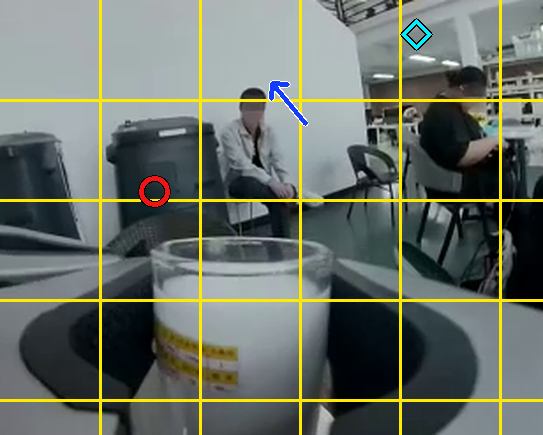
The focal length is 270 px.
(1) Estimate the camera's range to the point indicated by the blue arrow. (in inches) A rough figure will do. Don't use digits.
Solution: Eighty-one inches
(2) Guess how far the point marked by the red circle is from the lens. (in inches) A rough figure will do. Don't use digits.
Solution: Forty-five inches
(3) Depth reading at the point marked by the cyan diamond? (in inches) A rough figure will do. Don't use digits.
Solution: One hundred forty-two inches
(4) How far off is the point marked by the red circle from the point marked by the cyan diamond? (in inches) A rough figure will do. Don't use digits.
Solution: One hundred ninety-five inches
